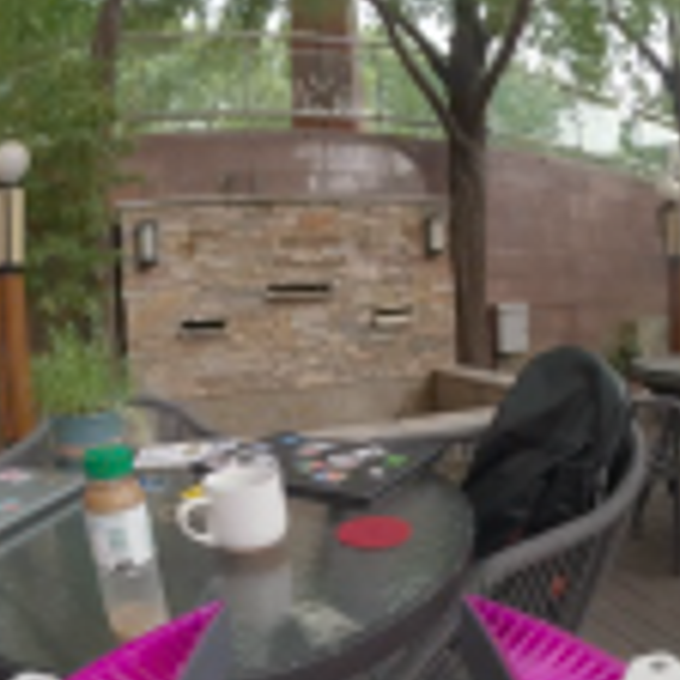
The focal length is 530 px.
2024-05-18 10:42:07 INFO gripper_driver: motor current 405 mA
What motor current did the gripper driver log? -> 405 mA
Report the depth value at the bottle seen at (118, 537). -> 1.1 feet.
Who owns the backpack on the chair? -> Can't tell from a photo.
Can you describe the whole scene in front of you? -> I'm looking at an outdoor patio with a round glass table holding a white mug, a bottle with a green cap, a flat red disc and a dark item covered in colourful stickers. A black backpack rests on a woven chair to the right. Behind them are a stone panel with slots, a curved reddish-brown wall and trees.
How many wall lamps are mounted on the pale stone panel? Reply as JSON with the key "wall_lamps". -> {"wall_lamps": 2}
